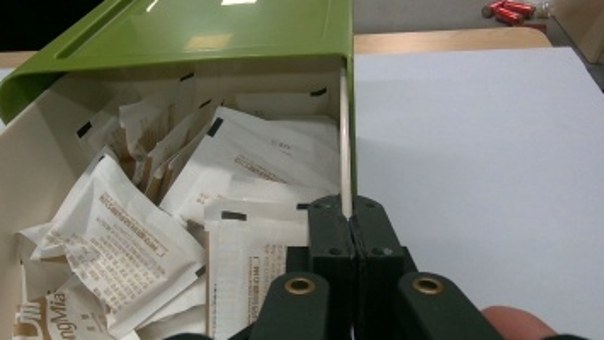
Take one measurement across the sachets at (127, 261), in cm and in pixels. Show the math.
Physical span ≈ 5.4 cm
Endpoints: (70, 204), (168, 301)
Apparent span = √((168 - 70)² + (301 - 204)²) = 138 px
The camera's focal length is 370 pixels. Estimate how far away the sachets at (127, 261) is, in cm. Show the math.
Distance from the camera = focal length · physical span / apparent span = 370 · 5.4 / 138 = 14.5 cm
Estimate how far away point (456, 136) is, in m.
0.29
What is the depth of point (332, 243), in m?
0.08
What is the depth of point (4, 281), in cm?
13.3
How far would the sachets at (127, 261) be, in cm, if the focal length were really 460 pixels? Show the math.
Distance from the camera = focal length · physical span / apparent span = 460 · 5.4 / 138 = 18.0 cm
